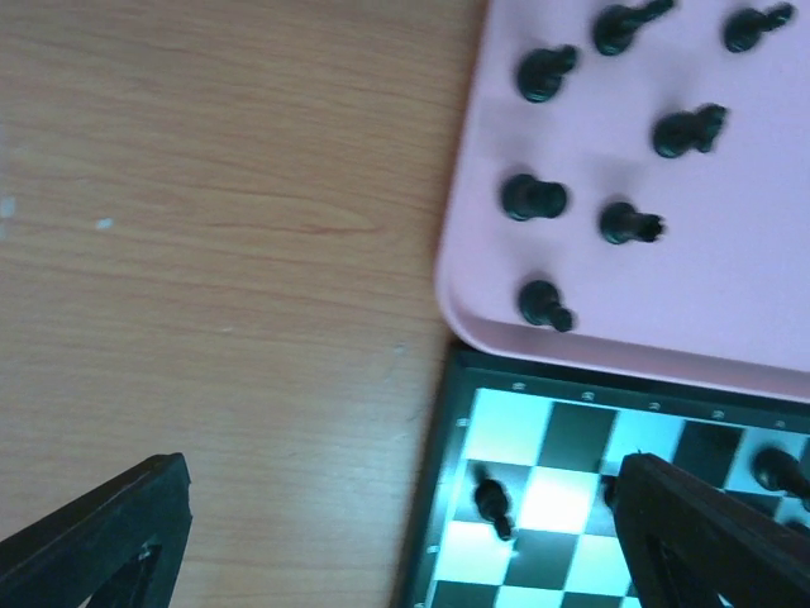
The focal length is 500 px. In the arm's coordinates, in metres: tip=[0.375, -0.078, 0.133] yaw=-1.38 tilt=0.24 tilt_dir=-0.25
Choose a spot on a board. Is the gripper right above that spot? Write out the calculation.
Board: at (549, 431)
Spot straight below the gripper: (374, 327)
Error right in the image ≈ 0.075 m
Error up in the image ≈ -0.045 m
Image right, in the arm's axes = (cos(yaw), sin(yaw)) = (cos(-1.38), sin(-1.38)) = (0.190, -0.982)
Image up, in the arm's axes = (-sin(yaw), cos(yaw)) = (0.982, 0.190)
Move = error right × image right + error up × image up = 0.075 × (0.190, -0.982) + (-0.045) × (0.982, 0.190) = (-0.030, -0.082) m
New position = tip + move = (0.375, -0.078) + (-0.030, -0.082) = (0.345, -0.160) m
Length of the move = √((-0.030)² + (-0.082)²) = 0.087 m
Lined up (within 0.02 m)? 0.087 ≥ 0.02, so no
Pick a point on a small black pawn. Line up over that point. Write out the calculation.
Small black pawn: at (743, 31)
Spot straight below the gripper: (374, 327)
Error right in the image ≈ 0.143 m
Error up in the image ≈ 0.117 m
Image right, in the arm's axes = (cos(yaw), sin(yaw)) = (cos(-1.38), sin(-1.38)) = (0.190, -0.982)
Image up, in the arm's axes = (-sin(yaw), cos(yaw)) = (0.982, 0.190)
Move = error right × image right + error up × image up = 0.143 × (0.190, -0.982) + 0.117 × (0.982, 0.190) = (0.142, -0.118) m
New position = tip + move = (0.375, -0.078) + (0.142, -0.118) = (0.517, -0.196) m
Length of the move = √(0.142² + (-0.118)²) = 0.185 m
Lined up to begin with (within 0.02 m)? 0.185 ≥ 0.02, so no
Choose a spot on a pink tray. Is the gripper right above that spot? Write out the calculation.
Pink tray: at (704, 307)
Spot straight below the gripper: (374, 327)
Error right in the image ≈ 0.149 m
Error up in the image ≈ 0.006 m
Image right, in the arm's axes = (cos(yaw), sin(yaw)) = (cos(-1.38), sin(-1.38)) = (0.190, -0.982)
Image up, in the arm's axes = (-sin(yaw), cos(yaw)) = (0.982, 0.190)
Move = error right × image right + error up × image up = 0.149 × (0.190, -0.982) + 0.006 × (0.982, 0.190) = (0.034, -0.145) m
New position = tip + move = (0.375, -0.078) + (0.034, -0.145) = (0.409, -0.223) m
Length of the move = √(0.034² + (-0.145)²) = 0.149 m
Lined up (within 0.02 m)? 0.149 ≥ 0.02, so no
